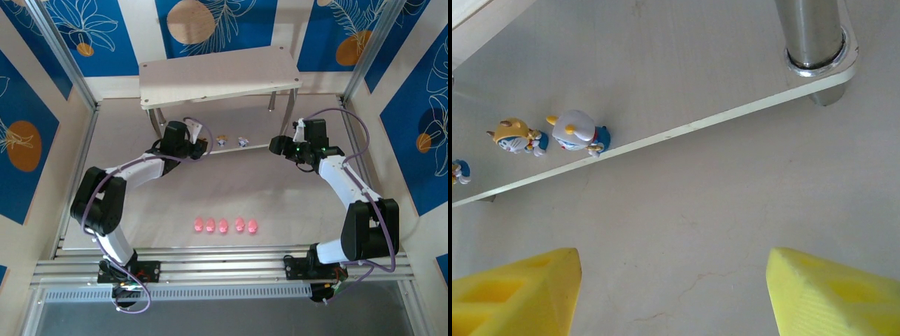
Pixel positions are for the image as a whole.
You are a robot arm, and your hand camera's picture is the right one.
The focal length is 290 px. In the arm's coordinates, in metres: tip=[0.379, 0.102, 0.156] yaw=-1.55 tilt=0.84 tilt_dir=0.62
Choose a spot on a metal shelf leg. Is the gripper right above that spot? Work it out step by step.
Metal shelf leg: pixel (812, 25)
Spot straight below the gripper: (776, 236)
Error right in the image: about 0.044 m
Error up in the image: about 0.093 m
Image right, in the arm's axes = (cos(yaw), sin(yaw)) = (cos(-1.55), sin(-1.55)) = (0.021, -1.000)
Image up, in the arm's axes = (-sin(yaw), cos(yaw)) = (1.000, 0.021)
Move = error right * image right + error up * image up = 0.044 * (0.021, -1.000) + 0.093 * (1.000, 0.021) = (0.094, -0.042) m
New position = tip + move = (0.379, 0.102) + (0.094, -0.042) = (0.473, 0.060) m
Distance to move = sqrt(0.094^2 + (-0.042)^2) = 0.103 m
Lined up (within 0.02 m)? 0.103 >= 0.02, so no
